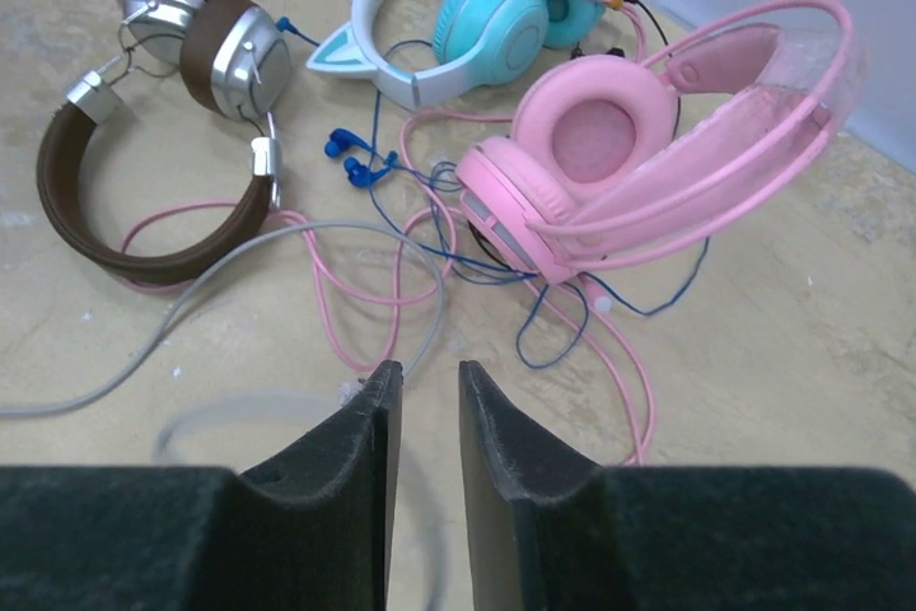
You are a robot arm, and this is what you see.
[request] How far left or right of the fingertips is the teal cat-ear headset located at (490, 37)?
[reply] 1.5 inches right
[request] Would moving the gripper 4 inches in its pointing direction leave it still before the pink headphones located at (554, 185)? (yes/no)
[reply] yes
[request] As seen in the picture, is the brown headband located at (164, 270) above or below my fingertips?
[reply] above
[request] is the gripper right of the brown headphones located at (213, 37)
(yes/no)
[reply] yes
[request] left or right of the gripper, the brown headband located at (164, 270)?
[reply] left
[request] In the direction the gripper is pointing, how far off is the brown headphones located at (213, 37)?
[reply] about 10.6 inches
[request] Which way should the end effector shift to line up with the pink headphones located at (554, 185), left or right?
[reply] right
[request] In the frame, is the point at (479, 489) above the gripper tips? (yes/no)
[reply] no
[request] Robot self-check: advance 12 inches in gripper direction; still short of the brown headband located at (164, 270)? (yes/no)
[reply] no
